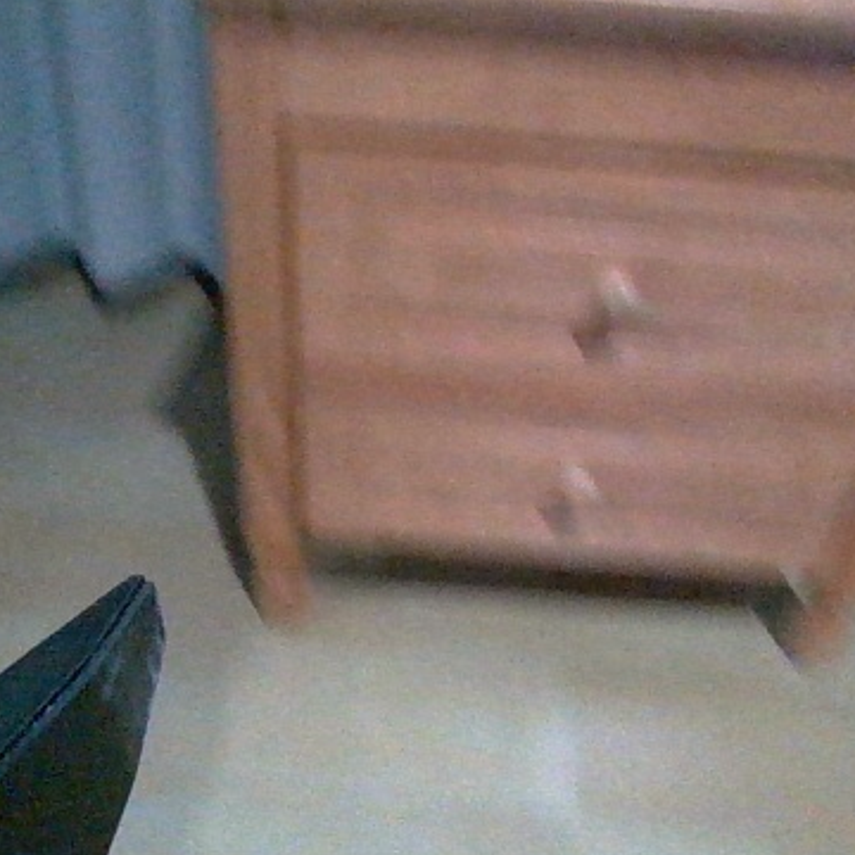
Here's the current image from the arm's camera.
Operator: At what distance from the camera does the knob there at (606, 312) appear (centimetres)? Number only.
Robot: 53.4
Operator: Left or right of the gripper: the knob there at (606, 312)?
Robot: right
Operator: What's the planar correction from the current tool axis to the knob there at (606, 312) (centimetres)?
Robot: right: 8.0, then down: 14.5
